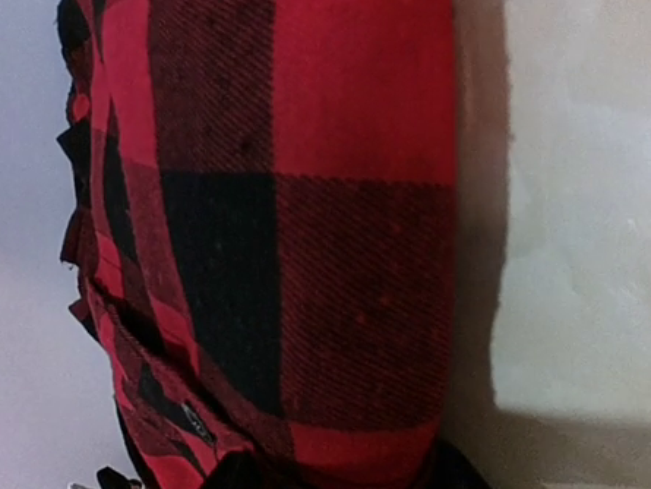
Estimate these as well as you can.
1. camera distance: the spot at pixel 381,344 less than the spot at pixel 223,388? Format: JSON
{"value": true}
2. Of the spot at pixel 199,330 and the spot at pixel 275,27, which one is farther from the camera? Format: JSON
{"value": "spot at pixel 199,330"}
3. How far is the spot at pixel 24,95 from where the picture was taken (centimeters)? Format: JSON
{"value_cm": 49.6}
